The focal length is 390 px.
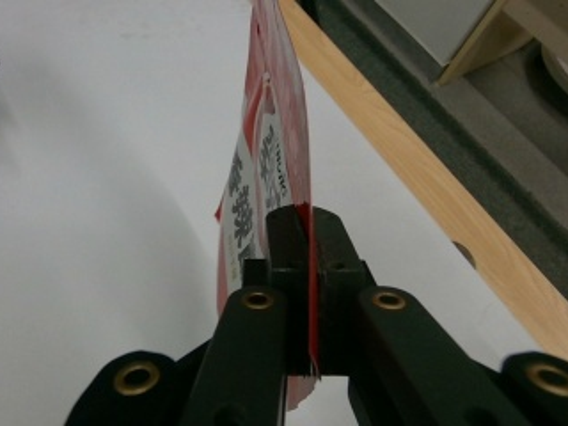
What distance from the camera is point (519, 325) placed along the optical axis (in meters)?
0.387

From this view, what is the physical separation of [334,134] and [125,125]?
0.231 m

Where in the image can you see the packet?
[272, 169]

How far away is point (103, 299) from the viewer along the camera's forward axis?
0.308 meters

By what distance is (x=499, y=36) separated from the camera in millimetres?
1422

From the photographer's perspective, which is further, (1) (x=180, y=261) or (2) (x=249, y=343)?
(1) (x=180, y=261)

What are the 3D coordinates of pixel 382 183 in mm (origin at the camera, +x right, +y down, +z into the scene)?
(108, -32, 430)

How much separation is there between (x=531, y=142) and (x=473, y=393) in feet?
5.431

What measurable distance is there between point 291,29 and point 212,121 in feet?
0.740

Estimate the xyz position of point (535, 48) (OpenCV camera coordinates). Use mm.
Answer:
(1096, -719, 1729)

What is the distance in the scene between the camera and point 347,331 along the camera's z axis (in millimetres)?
80

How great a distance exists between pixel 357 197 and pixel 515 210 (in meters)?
1.084

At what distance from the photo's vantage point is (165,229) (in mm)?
350

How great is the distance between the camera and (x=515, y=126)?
1.456 metres

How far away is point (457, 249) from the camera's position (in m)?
0.411

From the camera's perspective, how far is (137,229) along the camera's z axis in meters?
0.344

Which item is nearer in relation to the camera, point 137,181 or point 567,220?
point 137,181

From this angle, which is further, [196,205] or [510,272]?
[510,272]
